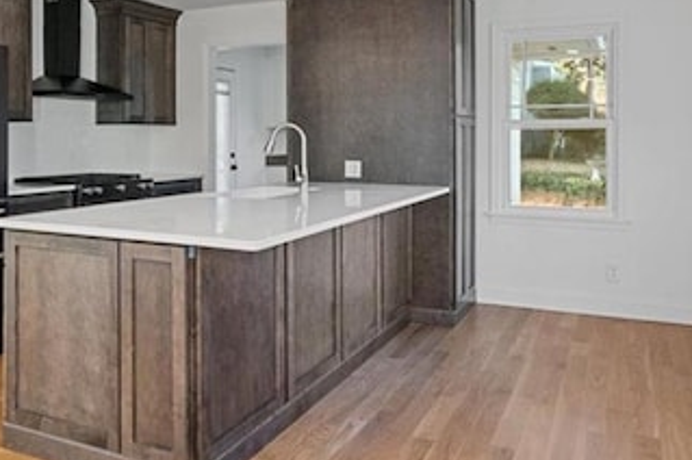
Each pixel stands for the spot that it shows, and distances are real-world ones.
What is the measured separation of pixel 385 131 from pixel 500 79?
980 mm

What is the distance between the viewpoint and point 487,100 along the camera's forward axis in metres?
4.95

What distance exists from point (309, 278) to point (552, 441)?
3.94 feet

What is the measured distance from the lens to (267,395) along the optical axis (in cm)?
288

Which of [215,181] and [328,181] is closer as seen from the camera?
[328,181]

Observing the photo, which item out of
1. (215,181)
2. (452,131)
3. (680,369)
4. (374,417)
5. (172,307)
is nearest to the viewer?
(172,307)

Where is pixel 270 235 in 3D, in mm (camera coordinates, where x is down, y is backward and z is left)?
(12, -2243, 246)

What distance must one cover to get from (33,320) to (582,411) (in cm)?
234

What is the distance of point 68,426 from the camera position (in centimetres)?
265

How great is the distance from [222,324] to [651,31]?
356cm

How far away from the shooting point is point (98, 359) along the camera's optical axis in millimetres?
2536

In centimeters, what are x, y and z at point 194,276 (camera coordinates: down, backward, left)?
(15, -235, 51)

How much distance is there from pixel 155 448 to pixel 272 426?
1.80 feet

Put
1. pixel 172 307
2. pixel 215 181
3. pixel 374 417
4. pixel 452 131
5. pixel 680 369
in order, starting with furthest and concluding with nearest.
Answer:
pixel 215 181
pixel 452 131
pixel 680 369
pixel 374 417
pixel 172 307

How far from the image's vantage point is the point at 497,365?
381 centimetres

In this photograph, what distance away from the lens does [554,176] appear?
4.94 m

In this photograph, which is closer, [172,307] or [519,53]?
[172,307]

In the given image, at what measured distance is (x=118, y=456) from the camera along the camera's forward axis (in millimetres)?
2539

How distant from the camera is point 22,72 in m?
4.57

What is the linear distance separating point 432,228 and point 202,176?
2.39 metres

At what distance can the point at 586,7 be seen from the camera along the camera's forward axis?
4.62 meters

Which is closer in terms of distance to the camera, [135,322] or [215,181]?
[135,322]

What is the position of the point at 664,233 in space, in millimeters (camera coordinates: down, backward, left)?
(5, -4650, -2094)
